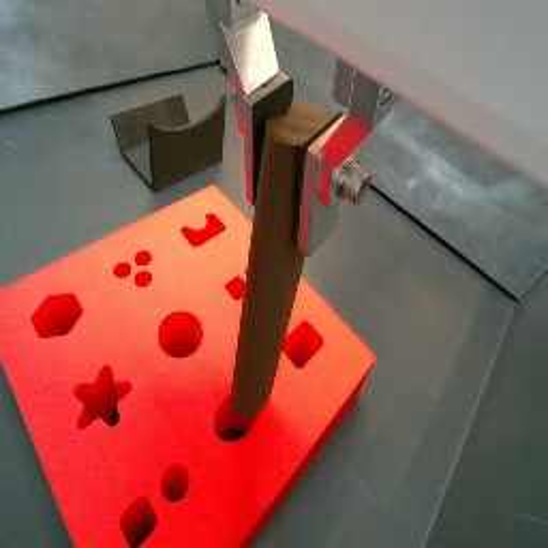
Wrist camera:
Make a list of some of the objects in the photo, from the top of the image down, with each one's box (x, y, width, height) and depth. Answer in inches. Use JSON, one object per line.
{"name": "brown U-shaped bracket", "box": [111, 96, 116, 95], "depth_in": 16.0}
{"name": "red shape sorting board", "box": [0, 188, 375, 360], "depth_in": 9.8}

